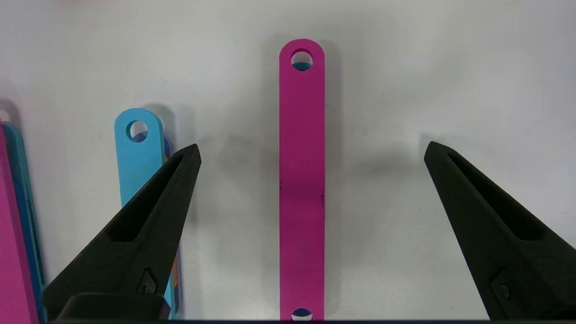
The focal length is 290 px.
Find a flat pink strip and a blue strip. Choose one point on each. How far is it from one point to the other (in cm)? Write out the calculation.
Flat pink strip: at (301, 180), depth ≈ 12.4 cm
Blue strip: at (137, 152), depth ≈ 12.5 cm
Offset in the image plane ≈ 7.1 cm
Depth offset = 12.5 - 12.4 = 0.1 cm
Total distance = √(offset in the image plane² + depth offset²) = √(7.1² + 0.1²) = 7.1 cm
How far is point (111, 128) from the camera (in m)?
0.138
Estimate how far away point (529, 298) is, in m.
0.070
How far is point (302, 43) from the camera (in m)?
0.123
